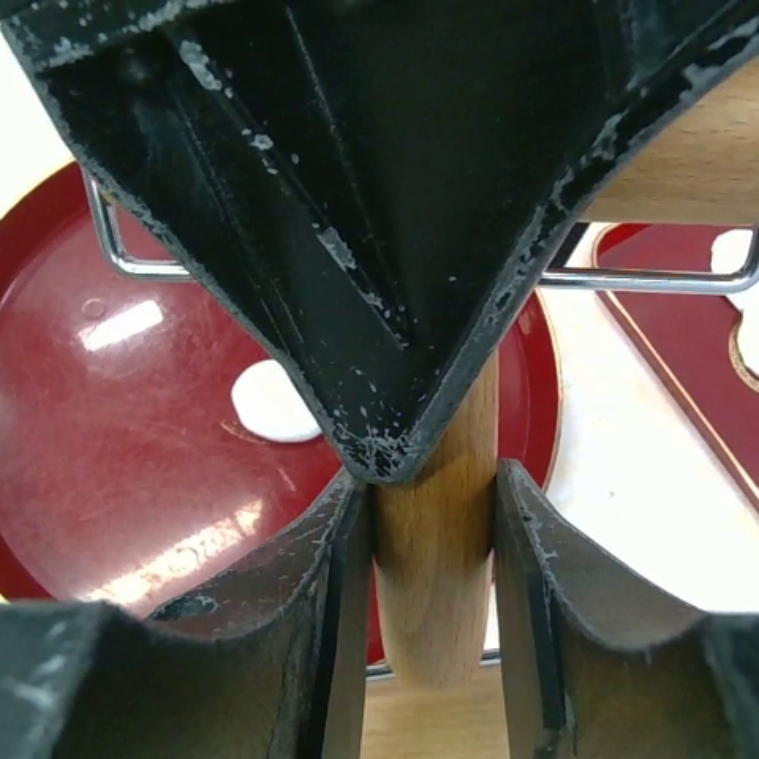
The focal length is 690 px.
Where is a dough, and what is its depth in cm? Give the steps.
Pixel: (275, 418)
Opposite edges: (246, 370), (292, 442)
Size in pixels = sqrt((292 - 246)^2 + (442 - 370)^2) = 85 px
Physical size ≈ 4.5 cm
Distance from the camera = focal length * physical size / size in pixels = 690 * 4.5 / 85 = 36.5 cm
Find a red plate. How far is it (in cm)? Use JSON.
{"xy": [108, 483], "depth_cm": 32.4}
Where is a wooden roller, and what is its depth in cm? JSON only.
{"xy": [709, 174], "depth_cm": 10.1}
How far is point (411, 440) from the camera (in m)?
0.107
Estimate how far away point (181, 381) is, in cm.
34.7
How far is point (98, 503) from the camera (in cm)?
32.0
